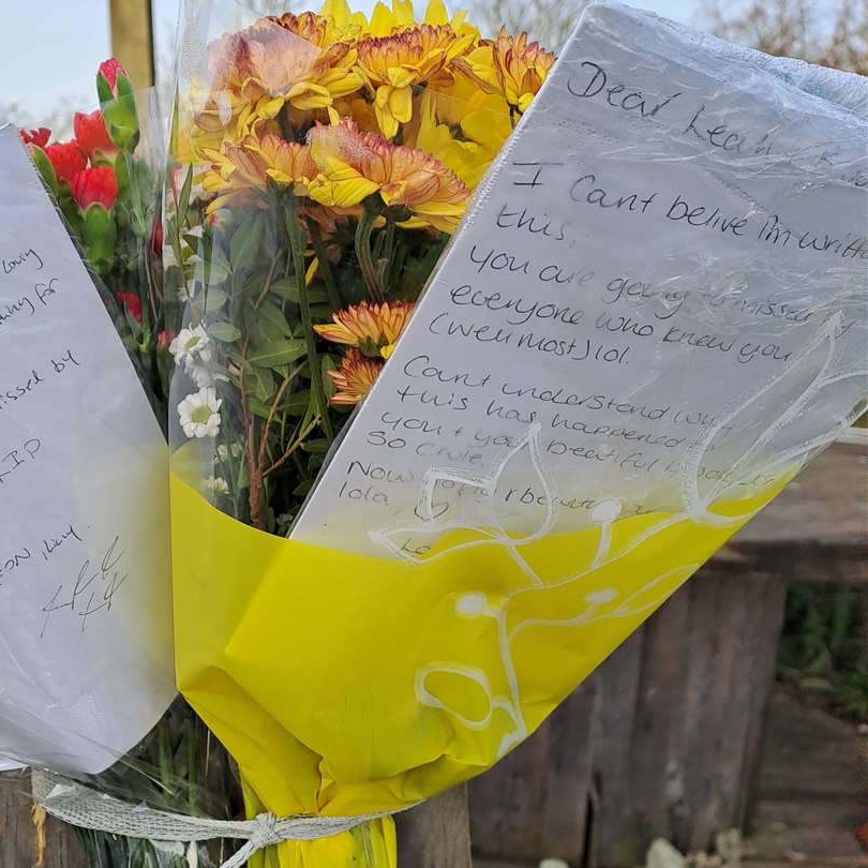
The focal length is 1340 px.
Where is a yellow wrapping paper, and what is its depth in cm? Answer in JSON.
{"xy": [393, 686], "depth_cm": 56.2}
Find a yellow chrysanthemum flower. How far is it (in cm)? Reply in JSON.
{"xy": [275, 74], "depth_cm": 51.7}
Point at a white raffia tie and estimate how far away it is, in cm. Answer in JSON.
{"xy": [173, 834], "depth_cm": 61.0}
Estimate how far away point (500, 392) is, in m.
0.517
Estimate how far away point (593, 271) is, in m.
0.496
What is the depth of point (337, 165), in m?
0.499
